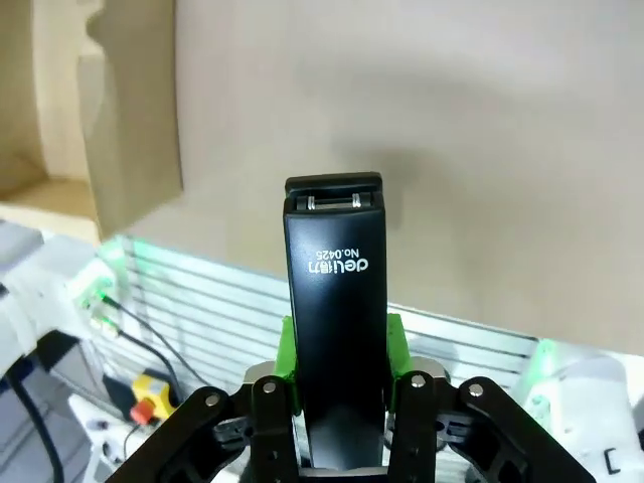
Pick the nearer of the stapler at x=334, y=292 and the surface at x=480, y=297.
the stapler at x=334, y=292
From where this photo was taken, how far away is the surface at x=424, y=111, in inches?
Around 7.4 in.
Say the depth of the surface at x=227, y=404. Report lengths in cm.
About 9.7 cm from the camera.
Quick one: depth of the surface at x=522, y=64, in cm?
About 16.0 cm.
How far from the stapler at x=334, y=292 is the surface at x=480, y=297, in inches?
About 6.6 in apart.
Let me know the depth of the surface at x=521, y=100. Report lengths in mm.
Its depth is about 169 mm.
